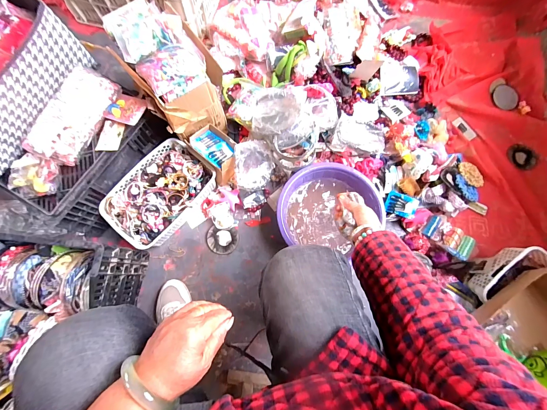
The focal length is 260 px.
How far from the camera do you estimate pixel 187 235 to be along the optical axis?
0.79m

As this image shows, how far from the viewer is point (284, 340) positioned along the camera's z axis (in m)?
0.34

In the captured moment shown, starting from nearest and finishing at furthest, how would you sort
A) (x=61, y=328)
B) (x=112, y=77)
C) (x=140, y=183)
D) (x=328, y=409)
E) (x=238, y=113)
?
1. (x=328, y=409)
2. (x=61, y=328)
3. (x=140, y=183)
4. (x=238, y=113)
5. (x=112, y=77)

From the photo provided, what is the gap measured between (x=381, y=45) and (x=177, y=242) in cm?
103.7

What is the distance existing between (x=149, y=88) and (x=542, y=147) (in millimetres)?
1284

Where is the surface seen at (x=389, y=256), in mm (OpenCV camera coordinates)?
(189, 83, 423)

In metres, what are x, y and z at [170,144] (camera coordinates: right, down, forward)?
(-0.308, -0.182, 0.778)

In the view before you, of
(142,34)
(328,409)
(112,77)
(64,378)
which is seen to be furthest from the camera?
(112,77)

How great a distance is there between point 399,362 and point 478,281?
57.7cm

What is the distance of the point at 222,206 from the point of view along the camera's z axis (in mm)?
787

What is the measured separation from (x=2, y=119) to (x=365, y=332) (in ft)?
2.59

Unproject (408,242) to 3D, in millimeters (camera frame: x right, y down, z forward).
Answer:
(407, 114, 782)

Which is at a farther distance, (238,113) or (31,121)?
(238,113)

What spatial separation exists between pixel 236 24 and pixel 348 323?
3.138ft

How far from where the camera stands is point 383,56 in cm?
95.2

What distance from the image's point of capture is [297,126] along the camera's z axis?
75.8 centimetres

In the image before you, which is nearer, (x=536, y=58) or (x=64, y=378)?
(x=64, y=378)

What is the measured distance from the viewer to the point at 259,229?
0.81 m

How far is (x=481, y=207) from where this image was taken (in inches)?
32.81

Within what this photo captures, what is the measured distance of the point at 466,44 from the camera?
107.7 cm

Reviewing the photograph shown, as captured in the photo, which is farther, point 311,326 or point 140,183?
point 140,183

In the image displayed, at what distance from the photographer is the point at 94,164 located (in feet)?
2.11

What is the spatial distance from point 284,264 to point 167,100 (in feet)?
1.70
